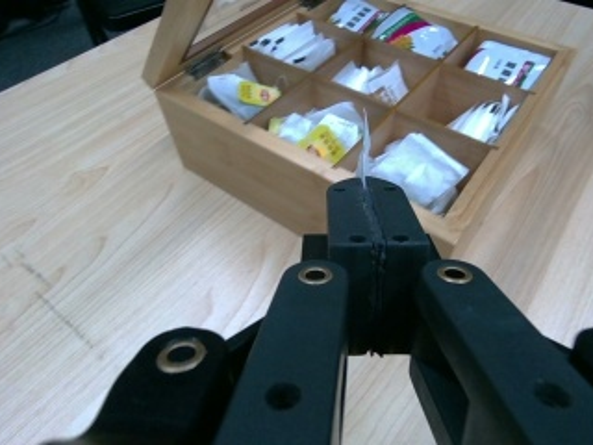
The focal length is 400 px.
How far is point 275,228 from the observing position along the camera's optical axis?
0.299 metres

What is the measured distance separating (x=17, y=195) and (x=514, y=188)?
1.305 feet

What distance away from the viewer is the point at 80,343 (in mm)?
257

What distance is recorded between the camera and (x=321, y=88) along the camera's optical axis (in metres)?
0.293

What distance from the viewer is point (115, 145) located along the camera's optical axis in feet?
1.222

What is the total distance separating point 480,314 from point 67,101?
0.459 meters

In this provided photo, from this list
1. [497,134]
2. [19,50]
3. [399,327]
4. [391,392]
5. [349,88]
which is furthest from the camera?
[19,50]

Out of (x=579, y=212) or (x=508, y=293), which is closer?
(x=508, y=293)

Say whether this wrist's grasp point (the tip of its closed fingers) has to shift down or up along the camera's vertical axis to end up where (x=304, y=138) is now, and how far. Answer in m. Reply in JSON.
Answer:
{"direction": "up", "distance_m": 0.056}

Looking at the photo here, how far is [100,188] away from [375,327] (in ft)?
1.012

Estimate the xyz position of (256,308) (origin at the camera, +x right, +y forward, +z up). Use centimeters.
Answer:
(-2.5, 26.1, -5.5)

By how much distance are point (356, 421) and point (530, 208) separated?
20.6cm

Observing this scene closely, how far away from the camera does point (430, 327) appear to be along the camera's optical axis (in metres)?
0.073

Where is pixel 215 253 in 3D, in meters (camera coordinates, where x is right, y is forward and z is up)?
(-0.056, 0.290, -0.022)

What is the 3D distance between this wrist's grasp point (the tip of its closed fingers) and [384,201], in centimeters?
1.2

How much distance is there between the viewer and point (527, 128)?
0.244 meters

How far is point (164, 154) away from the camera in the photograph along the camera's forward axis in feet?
1.181

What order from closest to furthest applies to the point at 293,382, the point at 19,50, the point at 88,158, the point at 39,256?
the point at 293,382, the point at 39,256, the point at 88,158, the point at 19,50

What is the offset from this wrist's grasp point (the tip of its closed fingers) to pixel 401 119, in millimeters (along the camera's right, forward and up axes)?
(49, 151, 70)

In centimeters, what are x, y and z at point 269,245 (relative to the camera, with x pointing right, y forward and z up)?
(-1.8, 29.0, -1.7)

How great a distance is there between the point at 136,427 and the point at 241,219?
0.261m

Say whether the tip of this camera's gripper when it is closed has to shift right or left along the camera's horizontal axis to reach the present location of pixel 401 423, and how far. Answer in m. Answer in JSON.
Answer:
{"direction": "right", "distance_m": 0.036}

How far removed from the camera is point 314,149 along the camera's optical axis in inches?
10.19

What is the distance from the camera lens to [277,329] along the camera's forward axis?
6.4 cm

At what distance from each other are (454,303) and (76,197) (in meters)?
0.336

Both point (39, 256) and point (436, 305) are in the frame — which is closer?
point (436, 305)

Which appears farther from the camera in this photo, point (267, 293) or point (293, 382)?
point (267, 293)
